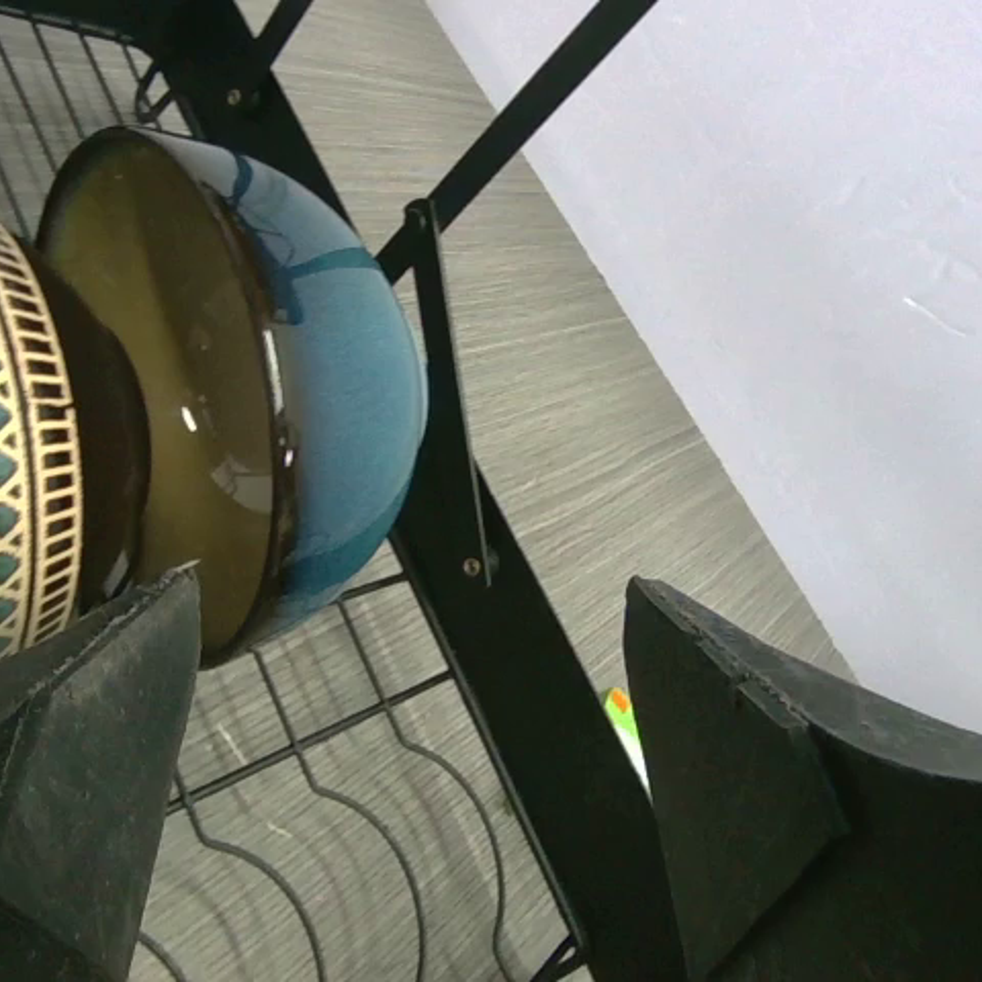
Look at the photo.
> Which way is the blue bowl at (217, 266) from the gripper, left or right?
Compared with the jaws, the blue bowl at (217, 266) is off to the left.
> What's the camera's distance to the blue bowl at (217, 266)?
Along the camera's viewing axis, the blue bowl at (217, 266) is 16.5 centimetres out.
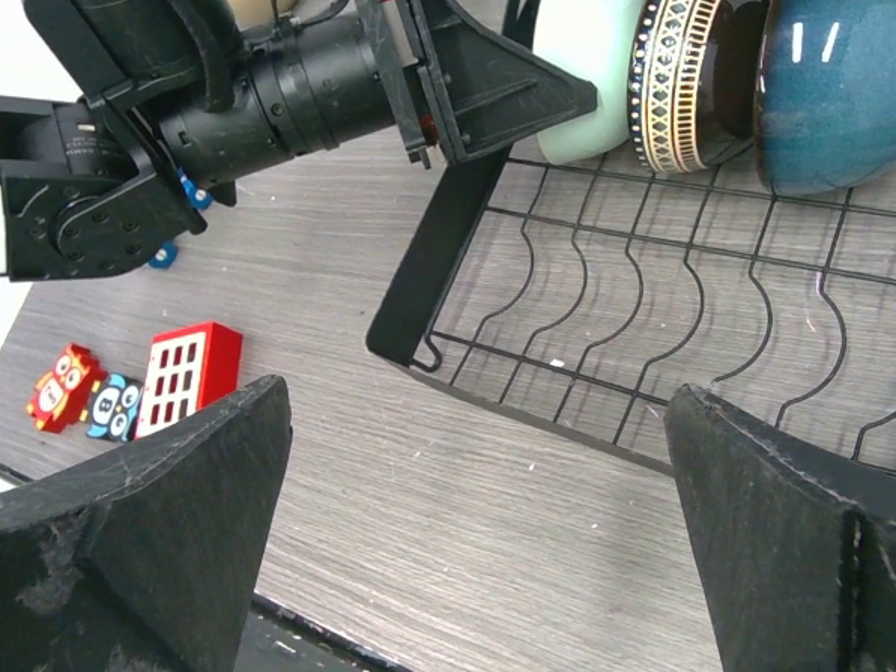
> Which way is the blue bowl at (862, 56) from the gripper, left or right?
Compared with the jaws, the blue bowl is off to the right.
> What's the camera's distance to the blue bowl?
Along the camera's viewing axis, the blue bowl is 26.0 centimetres out.
